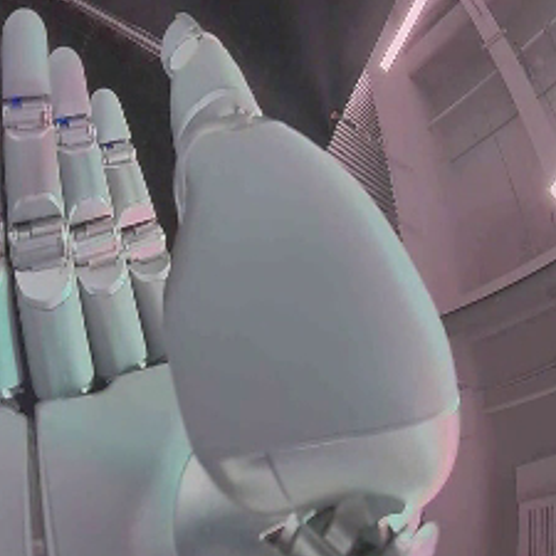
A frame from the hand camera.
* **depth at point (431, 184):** 231.5 cm
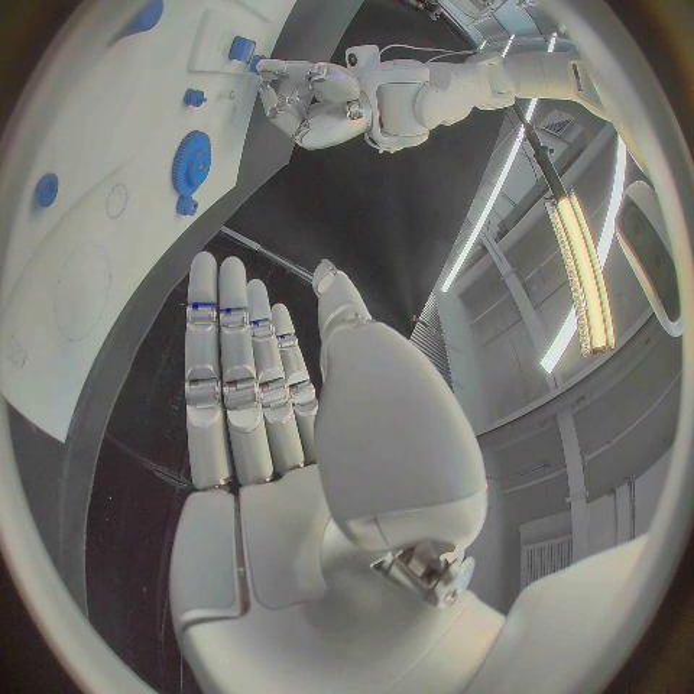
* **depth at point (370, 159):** 84.5 cm
